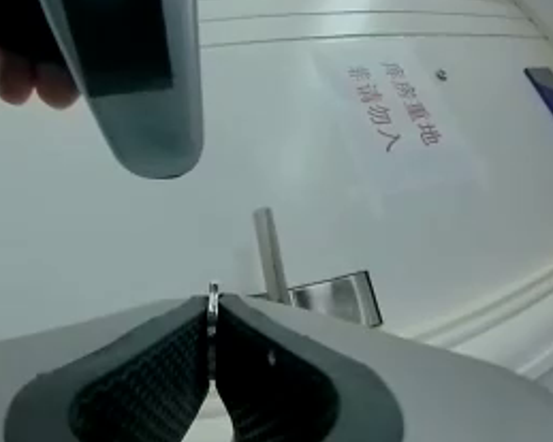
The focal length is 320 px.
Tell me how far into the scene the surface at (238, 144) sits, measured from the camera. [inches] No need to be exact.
17 in
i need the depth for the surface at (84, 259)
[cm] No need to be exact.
35 cm
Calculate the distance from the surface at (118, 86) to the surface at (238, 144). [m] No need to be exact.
0.40 m
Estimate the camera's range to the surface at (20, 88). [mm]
73 mm
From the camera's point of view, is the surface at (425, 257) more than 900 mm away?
No
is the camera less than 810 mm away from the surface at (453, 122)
Yes
